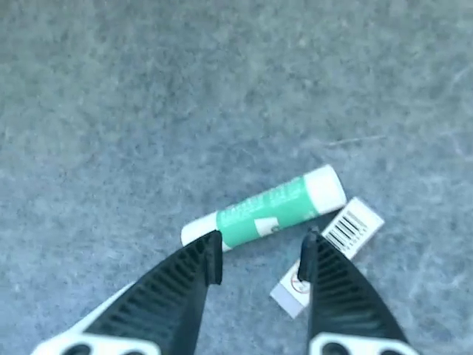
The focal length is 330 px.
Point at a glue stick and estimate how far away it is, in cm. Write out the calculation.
Position in the image: (262, 208)
Opposite edges: (254, 196), (269, 233)
Size in pixels = √((269 − 254)² + (233 − 196)²) = 40 px
Physical size ≈ 1.9 cm
Distance = focal length × physical size ÷ size in pixels = 330 × 1.9 ÷ 40 = 15.7 cm
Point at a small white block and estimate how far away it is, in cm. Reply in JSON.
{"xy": [353, 225], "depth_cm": 14.0}
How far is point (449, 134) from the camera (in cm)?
14.0
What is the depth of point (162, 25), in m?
0.189
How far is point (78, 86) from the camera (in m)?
0.214
